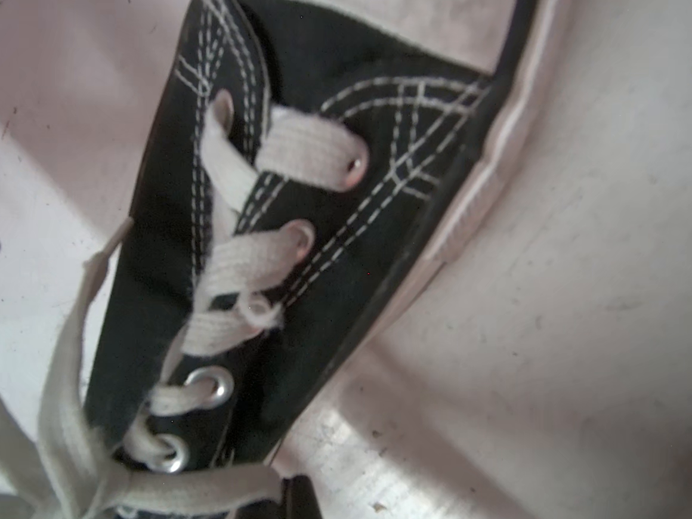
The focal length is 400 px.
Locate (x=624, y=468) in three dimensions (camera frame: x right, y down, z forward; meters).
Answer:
(0.061, 0.044, 0.099)

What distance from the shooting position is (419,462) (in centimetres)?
11.5

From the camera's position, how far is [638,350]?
9.6 centimetres

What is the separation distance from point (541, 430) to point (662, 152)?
0.204ft

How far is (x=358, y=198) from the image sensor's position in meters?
0.078

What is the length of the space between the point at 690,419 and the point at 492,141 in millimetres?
70

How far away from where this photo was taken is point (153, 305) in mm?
115

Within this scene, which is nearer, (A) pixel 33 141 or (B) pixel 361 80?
(B) pixel 361 80

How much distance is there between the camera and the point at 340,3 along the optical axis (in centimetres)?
7.2

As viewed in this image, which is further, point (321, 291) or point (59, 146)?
point (59, 146)

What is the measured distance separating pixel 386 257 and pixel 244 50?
50 mm

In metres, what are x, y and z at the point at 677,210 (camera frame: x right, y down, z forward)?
(0.066, -0.009, 0.093)

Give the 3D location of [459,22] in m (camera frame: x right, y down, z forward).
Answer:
(0.017, -0.035, 0.069)

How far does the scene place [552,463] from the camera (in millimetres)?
104

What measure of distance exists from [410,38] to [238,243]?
4.3 cm

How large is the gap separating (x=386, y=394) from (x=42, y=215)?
0.162m

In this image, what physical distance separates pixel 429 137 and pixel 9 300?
0.678ft

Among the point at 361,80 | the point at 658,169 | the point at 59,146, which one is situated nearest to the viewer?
the point at 361,80

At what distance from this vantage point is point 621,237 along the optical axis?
0.096 metres

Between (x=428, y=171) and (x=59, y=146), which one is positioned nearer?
(x=428, y=171)

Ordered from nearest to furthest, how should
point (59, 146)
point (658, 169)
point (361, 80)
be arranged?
point (361, 80) → point (658, 169) → point (59, 146)

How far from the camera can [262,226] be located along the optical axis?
74mm

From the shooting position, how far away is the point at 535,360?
4.07 inches
